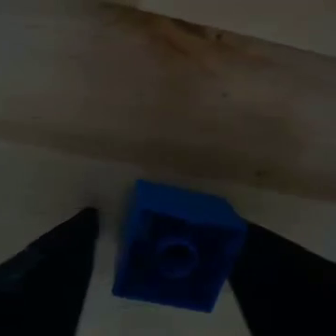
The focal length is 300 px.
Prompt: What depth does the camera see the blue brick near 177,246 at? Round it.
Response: 9 cm

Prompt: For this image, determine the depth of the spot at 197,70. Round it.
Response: 9 cm

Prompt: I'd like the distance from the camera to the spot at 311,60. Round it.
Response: 9 cm

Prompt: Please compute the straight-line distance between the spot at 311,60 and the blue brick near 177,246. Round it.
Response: 6 cm

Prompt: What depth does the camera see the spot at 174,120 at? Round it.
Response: 9 cm

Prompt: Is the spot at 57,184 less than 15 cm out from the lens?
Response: yes

